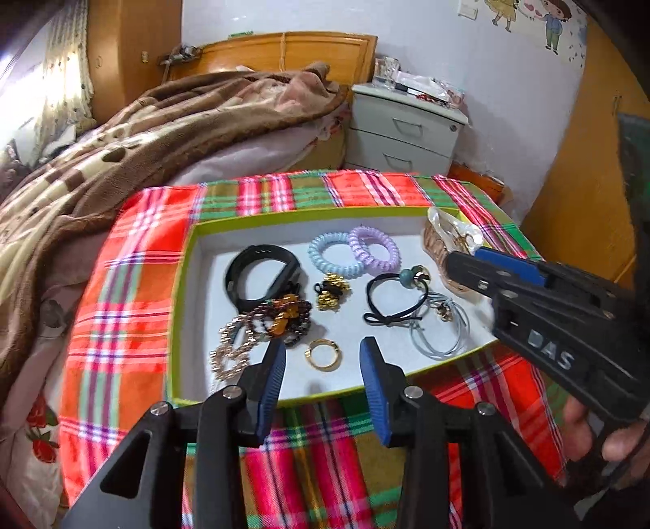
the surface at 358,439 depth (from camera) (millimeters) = 129
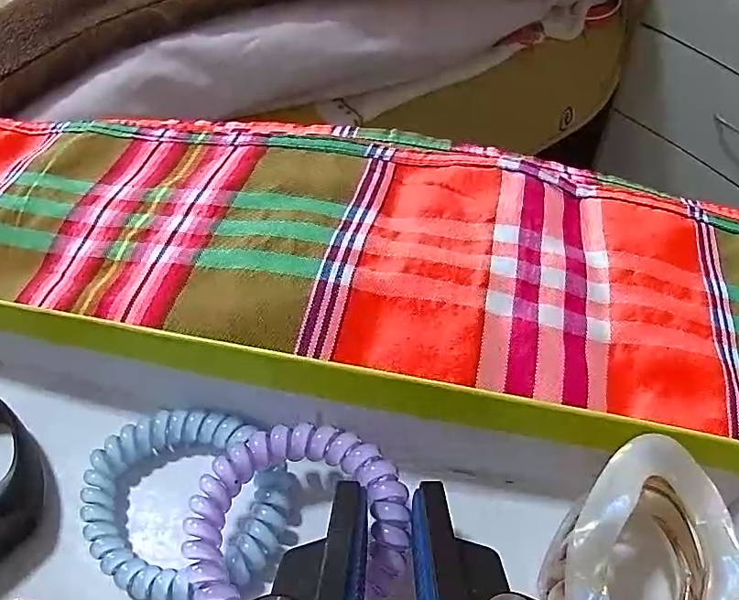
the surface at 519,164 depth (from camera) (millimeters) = 209
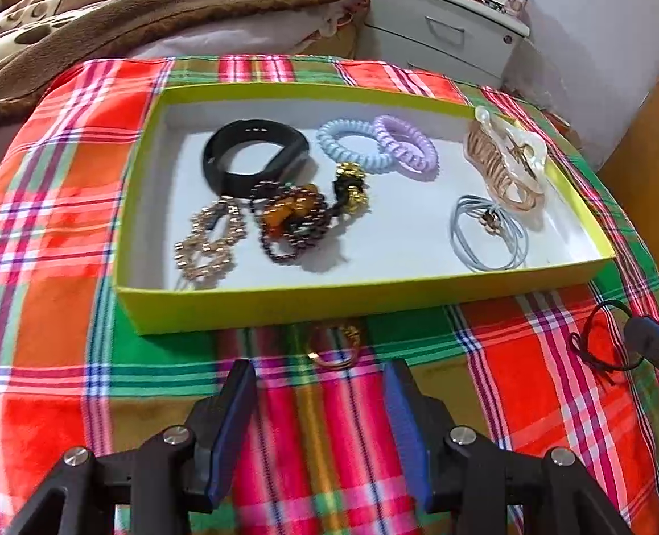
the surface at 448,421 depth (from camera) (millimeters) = 83
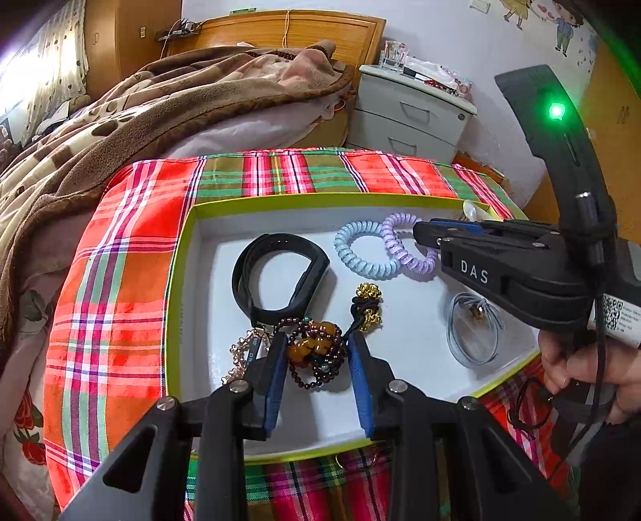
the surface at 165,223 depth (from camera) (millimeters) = 169
